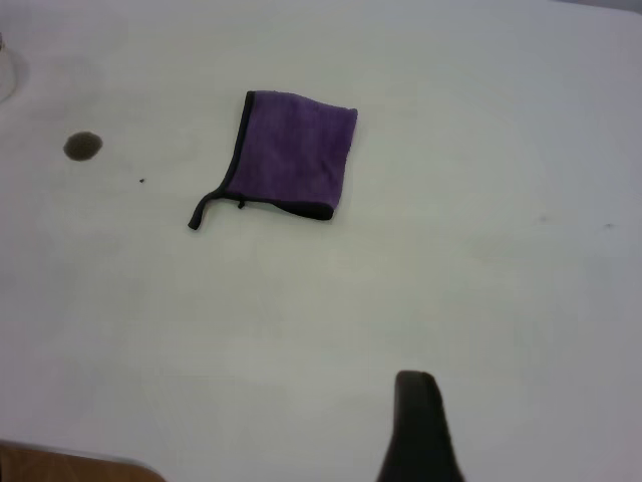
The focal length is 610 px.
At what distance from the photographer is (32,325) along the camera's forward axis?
1.616ft

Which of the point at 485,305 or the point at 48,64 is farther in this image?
the point at 48,64

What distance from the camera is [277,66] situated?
2.135 feet

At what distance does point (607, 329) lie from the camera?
1.657 feet

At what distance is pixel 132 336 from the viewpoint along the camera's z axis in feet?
1.606

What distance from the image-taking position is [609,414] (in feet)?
1.539

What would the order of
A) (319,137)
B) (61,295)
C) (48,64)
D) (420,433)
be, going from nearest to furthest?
(420,433) → (61,295) → (319,137) → (48,64)

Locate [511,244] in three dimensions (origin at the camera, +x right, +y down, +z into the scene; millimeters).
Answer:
(174, -1, 545)

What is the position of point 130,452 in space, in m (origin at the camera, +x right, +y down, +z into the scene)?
(-0.133, 0.149, 0.445)

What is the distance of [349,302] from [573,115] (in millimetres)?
317

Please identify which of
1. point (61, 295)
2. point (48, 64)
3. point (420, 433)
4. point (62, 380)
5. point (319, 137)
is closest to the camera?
point (420, 433)

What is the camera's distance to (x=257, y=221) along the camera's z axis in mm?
549

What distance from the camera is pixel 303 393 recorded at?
0.470m

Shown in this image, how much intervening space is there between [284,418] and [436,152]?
0.972 ft

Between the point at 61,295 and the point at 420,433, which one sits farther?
the point at 61,295

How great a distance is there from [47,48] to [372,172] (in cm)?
37.3

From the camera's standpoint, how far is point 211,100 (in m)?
0.622

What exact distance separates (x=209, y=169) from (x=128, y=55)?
0.177 metres

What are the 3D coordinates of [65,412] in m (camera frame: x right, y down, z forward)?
(-0.186, 0.124, 0.458)

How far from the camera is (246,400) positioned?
0.466 metres

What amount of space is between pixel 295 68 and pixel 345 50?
61 millimetres

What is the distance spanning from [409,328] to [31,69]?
1.534 ft

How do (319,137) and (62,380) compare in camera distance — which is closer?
(62,380)
